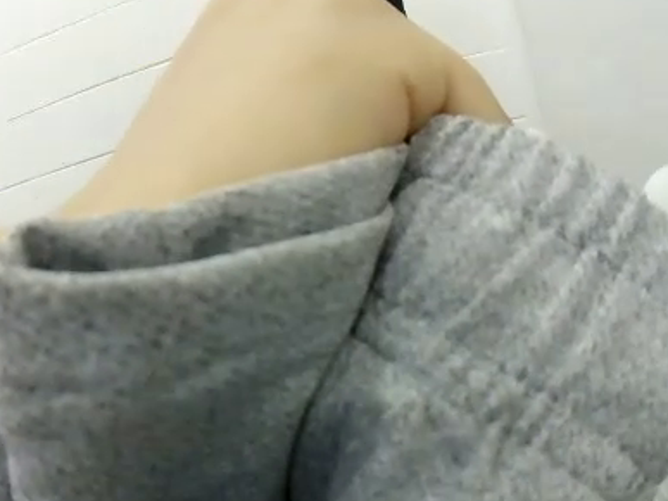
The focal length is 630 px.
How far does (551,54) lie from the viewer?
1.576 m

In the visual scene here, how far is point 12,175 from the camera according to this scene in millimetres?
1619

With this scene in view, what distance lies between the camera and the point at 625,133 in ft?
5.389

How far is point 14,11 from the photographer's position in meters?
1.494

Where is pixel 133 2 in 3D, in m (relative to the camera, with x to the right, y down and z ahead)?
(-0.513, -0.674, 1.522)

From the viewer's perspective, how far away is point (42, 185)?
5.358ft

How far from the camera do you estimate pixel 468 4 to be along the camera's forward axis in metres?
1.552

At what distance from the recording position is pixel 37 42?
1.524m

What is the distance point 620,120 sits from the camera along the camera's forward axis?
163.1cm

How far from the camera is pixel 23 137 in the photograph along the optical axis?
1.592m
